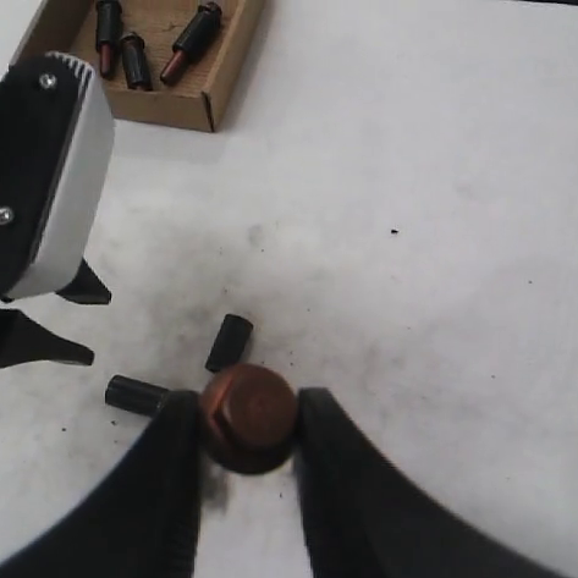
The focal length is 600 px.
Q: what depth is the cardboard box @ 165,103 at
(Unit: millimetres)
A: approximately 407 millimetres
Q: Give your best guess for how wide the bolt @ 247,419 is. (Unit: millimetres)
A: approximately 17 millimetres
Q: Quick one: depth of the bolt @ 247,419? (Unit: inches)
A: approximately 4.1 inches
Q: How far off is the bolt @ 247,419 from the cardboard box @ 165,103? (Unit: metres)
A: approximately 0.336 metres
